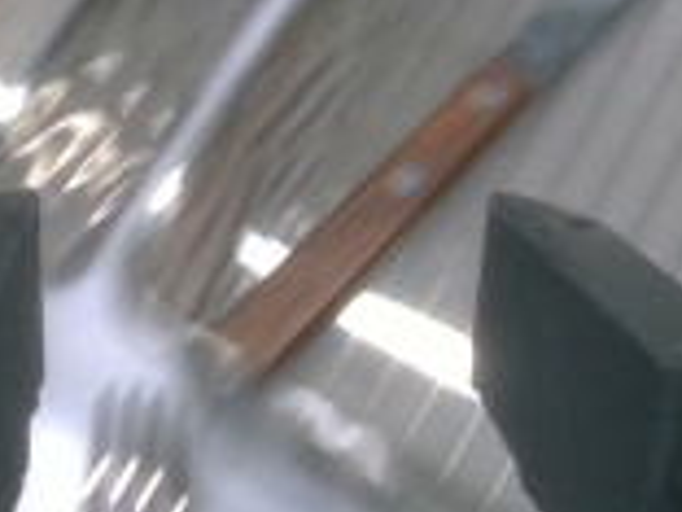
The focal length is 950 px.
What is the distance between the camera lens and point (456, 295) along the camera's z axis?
22.3 centimetres

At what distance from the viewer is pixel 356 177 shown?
0.754ft

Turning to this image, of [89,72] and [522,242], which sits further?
[89,72]

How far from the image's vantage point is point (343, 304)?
22.0 cm

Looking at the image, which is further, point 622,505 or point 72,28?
point 72,28

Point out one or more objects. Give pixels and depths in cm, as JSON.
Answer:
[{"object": "wood-handled knife", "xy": [474, 133], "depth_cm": 23.2}]

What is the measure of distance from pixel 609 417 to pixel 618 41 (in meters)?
0.181

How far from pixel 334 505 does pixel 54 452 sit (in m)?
0.063

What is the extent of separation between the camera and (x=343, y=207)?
226 millimetres

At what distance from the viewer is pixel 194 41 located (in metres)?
0.238

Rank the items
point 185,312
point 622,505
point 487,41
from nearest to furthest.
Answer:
point 622,505, point 185,312, point 487,41

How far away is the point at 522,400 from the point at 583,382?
0.012m

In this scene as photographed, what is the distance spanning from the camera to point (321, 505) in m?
0.208

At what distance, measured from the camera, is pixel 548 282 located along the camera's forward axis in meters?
0.090

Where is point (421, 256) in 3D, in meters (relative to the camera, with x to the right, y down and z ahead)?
(0.017, 0.000, 0.225)

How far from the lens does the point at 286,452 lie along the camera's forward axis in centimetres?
21.1

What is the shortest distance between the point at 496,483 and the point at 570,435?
0.420 feet

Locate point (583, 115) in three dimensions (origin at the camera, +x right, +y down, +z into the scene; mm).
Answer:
(56, -34, 237)
